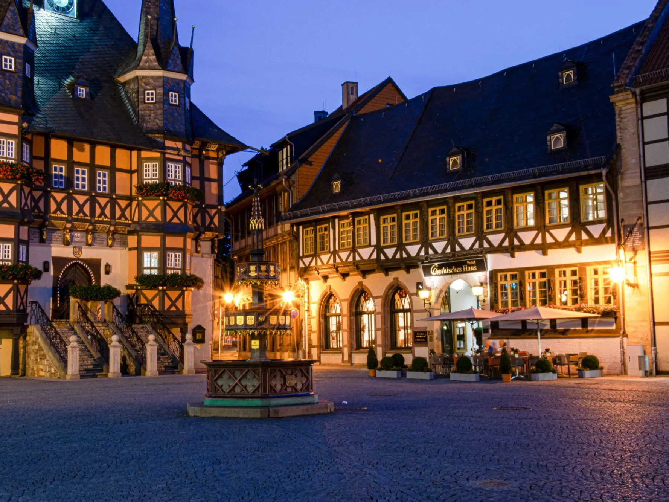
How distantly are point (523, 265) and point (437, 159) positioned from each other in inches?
272

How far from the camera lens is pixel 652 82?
25991 mm

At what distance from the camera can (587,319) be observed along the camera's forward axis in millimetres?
27453

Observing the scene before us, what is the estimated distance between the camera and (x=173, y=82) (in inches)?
1432

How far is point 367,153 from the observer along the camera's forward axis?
38714 millimetres

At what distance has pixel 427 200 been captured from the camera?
32.7 meters

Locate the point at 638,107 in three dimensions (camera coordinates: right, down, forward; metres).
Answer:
(9.57, -4.51, 26.39)

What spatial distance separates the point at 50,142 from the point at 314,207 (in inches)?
453

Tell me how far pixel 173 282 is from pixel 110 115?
7.72m

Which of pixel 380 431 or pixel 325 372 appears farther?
pixel 325 372

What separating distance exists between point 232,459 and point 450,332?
25128 millimetres

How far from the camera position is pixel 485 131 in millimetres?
33498

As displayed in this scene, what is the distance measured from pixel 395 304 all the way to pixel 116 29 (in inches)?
729

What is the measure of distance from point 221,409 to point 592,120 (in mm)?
19396

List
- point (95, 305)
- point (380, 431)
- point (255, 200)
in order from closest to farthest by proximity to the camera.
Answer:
point (380, 431)
point (255, 200)
point (95, 305)

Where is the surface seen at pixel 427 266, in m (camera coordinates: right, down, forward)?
(3.67, 0.61, 32.87)

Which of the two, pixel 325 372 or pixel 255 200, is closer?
pixel 255 200

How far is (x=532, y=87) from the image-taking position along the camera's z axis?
3368 centimetres

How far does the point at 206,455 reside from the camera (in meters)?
10.2

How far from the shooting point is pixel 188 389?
72.9ft

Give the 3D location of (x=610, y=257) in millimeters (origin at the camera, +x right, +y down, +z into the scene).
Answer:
(8897, 206, 26993)

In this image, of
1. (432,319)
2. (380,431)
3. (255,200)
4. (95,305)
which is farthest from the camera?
(95,305)

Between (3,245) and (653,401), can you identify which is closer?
(653,401)
